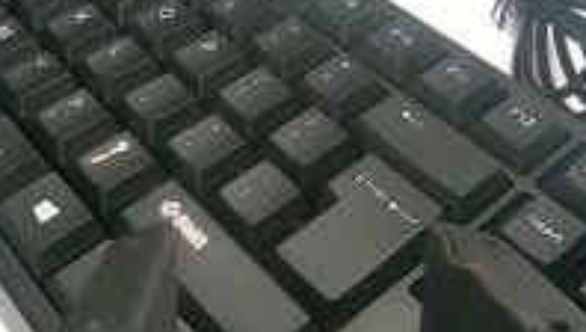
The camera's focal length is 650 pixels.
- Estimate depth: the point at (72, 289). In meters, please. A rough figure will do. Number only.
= 0.12
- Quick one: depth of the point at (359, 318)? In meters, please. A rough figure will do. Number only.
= 0.13
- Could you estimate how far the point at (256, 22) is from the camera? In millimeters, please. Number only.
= 178
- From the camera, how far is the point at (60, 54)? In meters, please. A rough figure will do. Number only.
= 0.17
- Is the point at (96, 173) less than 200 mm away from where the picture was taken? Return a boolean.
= true
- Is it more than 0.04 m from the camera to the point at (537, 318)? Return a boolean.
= true
